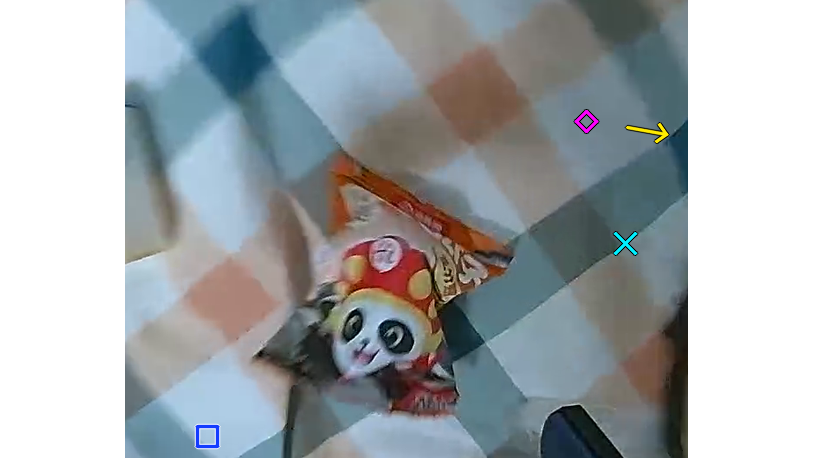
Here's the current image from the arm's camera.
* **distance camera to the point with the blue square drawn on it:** 0.233 m.
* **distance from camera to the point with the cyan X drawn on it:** 0.233 m.
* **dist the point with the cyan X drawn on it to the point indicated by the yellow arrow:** 0.056 m.
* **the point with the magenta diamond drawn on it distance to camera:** 0.232 m.
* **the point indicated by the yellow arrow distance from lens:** 0.232 m.
